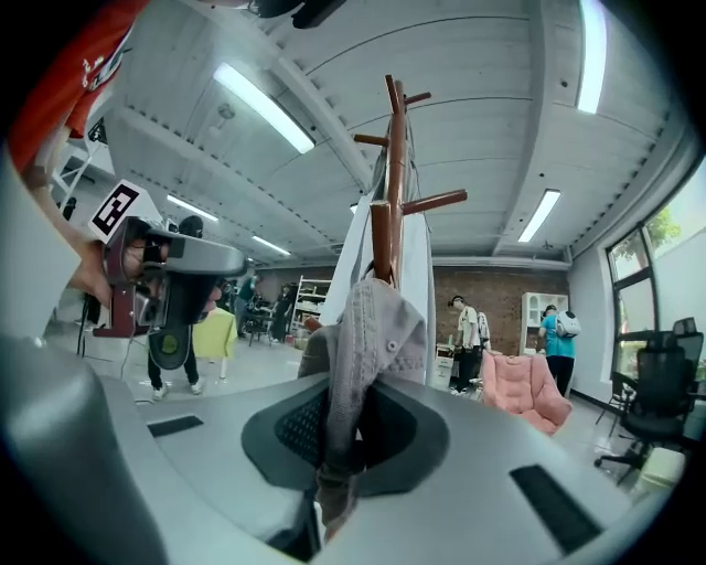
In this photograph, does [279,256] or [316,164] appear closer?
[316,164]

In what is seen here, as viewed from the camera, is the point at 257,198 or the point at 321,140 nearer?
the point at 321,140

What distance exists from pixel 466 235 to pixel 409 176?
363.0cm

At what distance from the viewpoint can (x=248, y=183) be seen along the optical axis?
2.34 meters

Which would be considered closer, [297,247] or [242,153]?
[242,153]

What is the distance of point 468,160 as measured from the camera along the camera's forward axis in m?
1.52

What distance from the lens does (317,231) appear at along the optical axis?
3.78 metres

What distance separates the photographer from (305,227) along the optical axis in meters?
3.60

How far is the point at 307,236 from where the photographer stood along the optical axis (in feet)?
13.07

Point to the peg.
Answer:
[382,238]

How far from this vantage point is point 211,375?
4.992ft

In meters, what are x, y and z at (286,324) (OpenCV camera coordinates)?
(-1.742, 1.113, 4.067)

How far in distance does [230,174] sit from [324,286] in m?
3.33

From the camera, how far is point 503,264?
10.179 feet

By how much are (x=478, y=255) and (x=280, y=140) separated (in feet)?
14.98

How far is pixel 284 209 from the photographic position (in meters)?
3.02

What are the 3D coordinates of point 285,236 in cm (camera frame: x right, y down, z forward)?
(-180.4, -119.4, 412.8)

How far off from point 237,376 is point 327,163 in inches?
121.65
